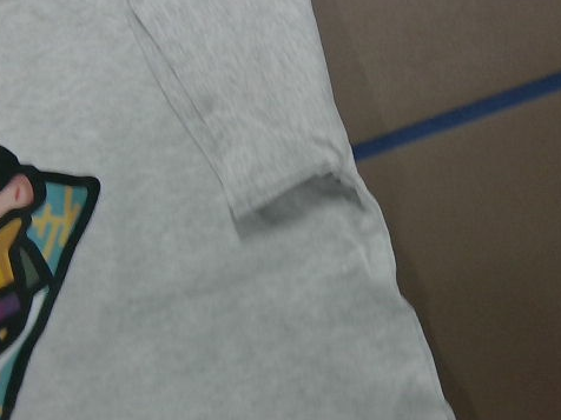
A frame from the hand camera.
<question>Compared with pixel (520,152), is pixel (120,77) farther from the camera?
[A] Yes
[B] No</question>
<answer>[A]</answer>
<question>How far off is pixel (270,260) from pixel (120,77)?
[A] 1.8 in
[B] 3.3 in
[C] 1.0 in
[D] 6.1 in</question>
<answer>[D]</answer>
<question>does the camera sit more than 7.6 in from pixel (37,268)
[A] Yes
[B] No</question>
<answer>[A]</answer>
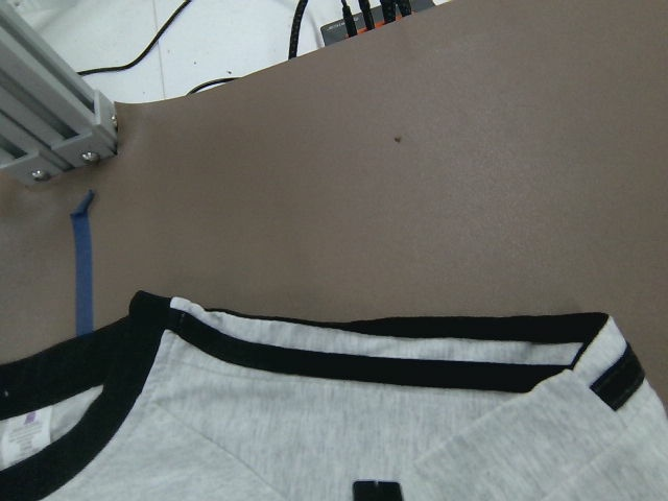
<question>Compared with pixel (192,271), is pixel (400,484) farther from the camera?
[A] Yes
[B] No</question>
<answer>[B]</answer>
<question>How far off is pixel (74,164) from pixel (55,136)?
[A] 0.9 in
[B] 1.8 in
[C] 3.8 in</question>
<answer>[A]</answer>
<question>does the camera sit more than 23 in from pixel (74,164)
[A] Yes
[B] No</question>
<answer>[B]</answer>
